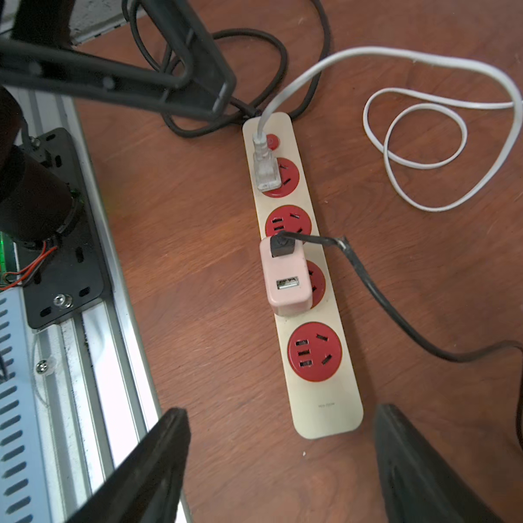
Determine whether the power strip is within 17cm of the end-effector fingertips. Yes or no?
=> yes
